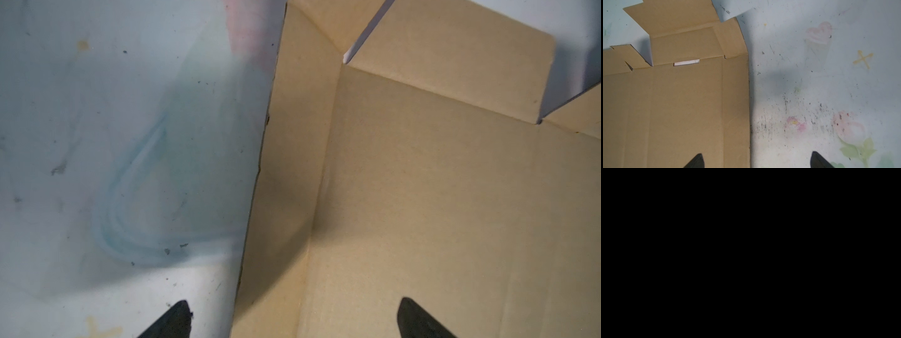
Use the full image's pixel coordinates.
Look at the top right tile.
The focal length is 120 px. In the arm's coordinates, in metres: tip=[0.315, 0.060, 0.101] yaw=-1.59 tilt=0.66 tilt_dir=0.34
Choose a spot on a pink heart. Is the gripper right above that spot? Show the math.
Pink heart: at (820, 34)
Going straight down, the gripper lands at: (770, 134)
Offset right in the picture ≈ 0.078 m
Offset up in the picture ≈ 0.140 m
Picture right, in the arm's axes = (cos(yaw), sin(yaw)) = (cos(-1.59), sin(-1.59)) = (-0.019, -1.000)
Picture up, in the arm's axes = (-sin(yaw), cos(yaw)) = (1.000, -0.019)
Move = offset right * picture right + offset up * picture up = 0.078 * (-0.019, -1.000) + 0.140 * (1.000, -0.019) = (0.139, -0.081) m
New position = tip + move = (0.315, 0.060) + (0.139, -0.081) = (0.454, -0.021) m
Length of the move = sqrt(0.139^2 + (-0.081)^2) = 0.161 m
Lined up (within 0.02 m)? 0.161 >= 0.02, so no
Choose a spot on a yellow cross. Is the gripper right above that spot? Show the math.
Yellow cross: at (863, 59)
Going straight down, the gripper lands at: (770, 134)
Offset right in the picture ≈ 0.129 m
Offset up in the picture ≈ 0.098 m
Picture right, in the arm's axes = (cos(yaw), sin(yaw)) = (cos(-1.59), sin(-1.59)) = (-0.019, -1.000)
Picture up, in the arm's axes = (-sin(yaw), cos(yaw)) = (1.000, -0.019)
Move = offset right * picture right + offset up * picture up = 0.129 * (-0.019, -1.000) + 0.098 * (1.000, -0.019) = (0.096, -0.131) m
New position = tip + move = (0.315, 0.060) + (0.096, -0.131) = (0.411, -0.071) m
Length of the move = sqrt(0.096^2 + (-0.131)^2) = 0.162 m
Lined up (within 0.02 m)? 0.162 >= 0.02, so no
